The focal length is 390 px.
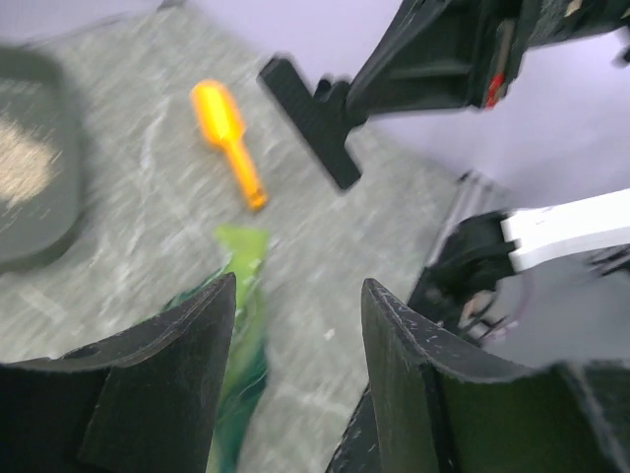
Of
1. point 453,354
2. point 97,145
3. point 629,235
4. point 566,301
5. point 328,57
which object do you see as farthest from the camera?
point 328,57

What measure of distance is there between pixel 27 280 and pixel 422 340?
492 millimetres

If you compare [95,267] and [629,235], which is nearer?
[629,235]

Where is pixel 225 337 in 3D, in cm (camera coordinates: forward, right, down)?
(13.7, -3.1, 3.5)

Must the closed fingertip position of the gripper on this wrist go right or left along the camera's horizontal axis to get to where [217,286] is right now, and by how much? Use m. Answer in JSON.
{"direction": "left", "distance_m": 0.027}

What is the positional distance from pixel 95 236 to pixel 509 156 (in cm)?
69.6

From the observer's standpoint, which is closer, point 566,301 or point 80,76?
point 80,76

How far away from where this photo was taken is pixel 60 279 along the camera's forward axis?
1.454ft

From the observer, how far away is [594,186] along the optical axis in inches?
26.40

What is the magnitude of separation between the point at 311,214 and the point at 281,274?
0.121m

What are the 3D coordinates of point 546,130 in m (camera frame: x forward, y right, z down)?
(0.650, 0.397, -0.185)

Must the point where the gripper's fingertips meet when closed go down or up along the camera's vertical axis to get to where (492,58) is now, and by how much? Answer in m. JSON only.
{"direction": "up", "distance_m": 0.120}

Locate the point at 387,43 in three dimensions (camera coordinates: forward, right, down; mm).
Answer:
(226, 43, -115)

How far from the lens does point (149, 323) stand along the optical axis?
97 millimetres

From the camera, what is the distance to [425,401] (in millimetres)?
66

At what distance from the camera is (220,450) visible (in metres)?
0.283

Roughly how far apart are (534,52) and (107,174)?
659 mm

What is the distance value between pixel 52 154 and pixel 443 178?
2.131 ft

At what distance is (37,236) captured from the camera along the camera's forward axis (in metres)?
0.459

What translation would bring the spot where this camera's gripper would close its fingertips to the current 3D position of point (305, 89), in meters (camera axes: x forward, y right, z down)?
(0.068, 0.001, -0.102)

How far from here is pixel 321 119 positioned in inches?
9.09

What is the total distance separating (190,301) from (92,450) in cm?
5.7

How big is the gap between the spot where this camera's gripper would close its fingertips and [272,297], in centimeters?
36.8

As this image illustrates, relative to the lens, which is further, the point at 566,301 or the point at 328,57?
the point at 328,57

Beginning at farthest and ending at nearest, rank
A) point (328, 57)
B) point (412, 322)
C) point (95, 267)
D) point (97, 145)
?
1. point (328, 57)
2. point (97, 145)
3. point (95, 267)
4. point (412, 322)

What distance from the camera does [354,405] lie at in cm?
46.4

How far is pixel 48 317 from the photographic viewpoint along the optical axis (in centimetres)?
41.8
